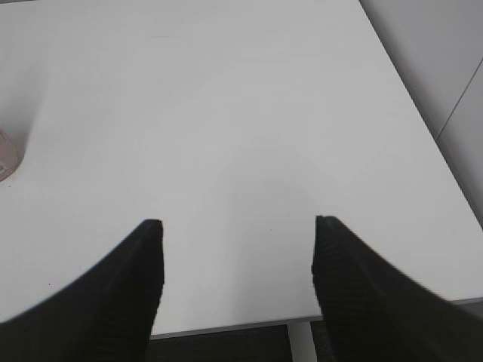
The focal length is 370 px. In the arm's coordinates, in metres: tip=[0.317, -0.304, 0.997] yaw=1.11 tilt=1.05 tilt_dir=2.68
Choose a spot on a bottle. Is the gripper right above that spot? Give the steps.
Bottle: pixel (9, 154)
Where the gripper would land: (237, 359)
Error right in the picture ≈ -0.244 m
Error up in the picture ≈ 0.203 m
Picture right, in the arm's axes = (cos(yaw), sin(yaw)) = (cos(1.11), sin(1.11)) = (0.445, 0.896)
Picture up, in the arm's axes = (-sin(yaw), cos(yaw)) = (-0.896, 0.445)
Move = error right · picture right + error up · picture up = -0.244 · (0.445, 0.896) + 0.203 · (-0.896, 0.445) = (-0.290, -0.128) m
Goal = tip + move = (0.317, -0.304) + (-0.290, -0.128) = (0.027, -0.432) m
Length of the move = √((-0.290)² + (-0.128)²) = 0.317 m
Lined up (within 0.02 m)? 0.317 ≥ 0.02, so no
